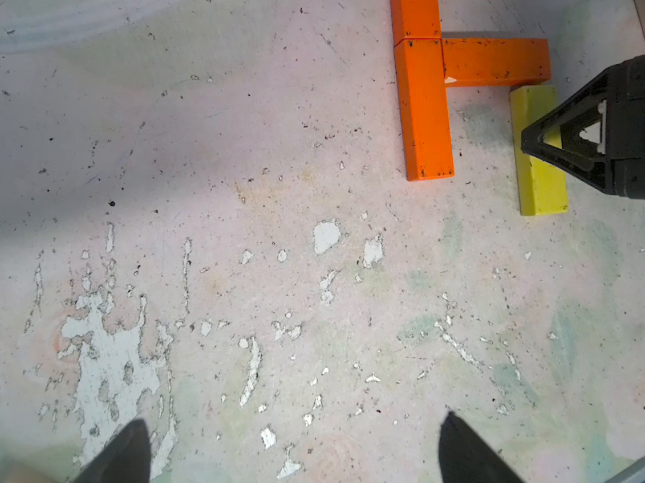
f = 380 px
Q1. distance from camera to the long orange block near 479,61 in centimetres?
A1. 26.9 cm

Q2. For the long orange block near 479,61, is its width over 6.2 cm?
A2. Nope

